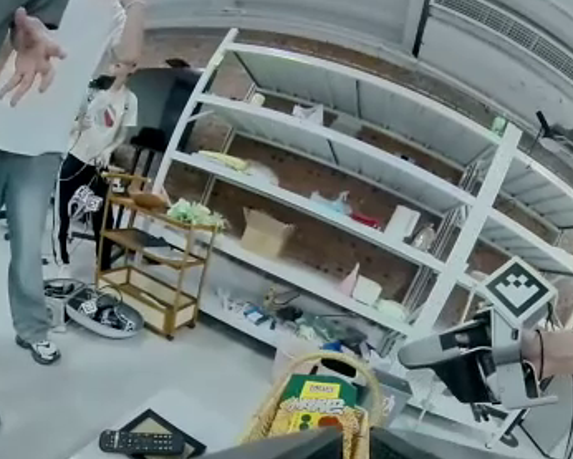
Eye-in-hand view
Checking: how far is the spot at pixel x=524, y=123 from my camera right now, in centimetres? 151 cm
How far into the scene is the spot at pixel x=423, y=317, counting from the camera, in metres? 1.19 m
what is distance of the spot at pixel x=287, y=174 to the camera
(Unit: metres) 2.19 m
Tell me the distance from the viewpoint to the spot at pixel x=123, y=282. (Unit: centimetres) 173 cm
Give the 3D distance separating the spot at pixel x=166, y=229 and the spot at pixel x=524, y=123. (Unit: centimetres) 300 cm
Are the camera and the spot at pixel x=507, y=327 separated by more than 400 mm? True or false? false
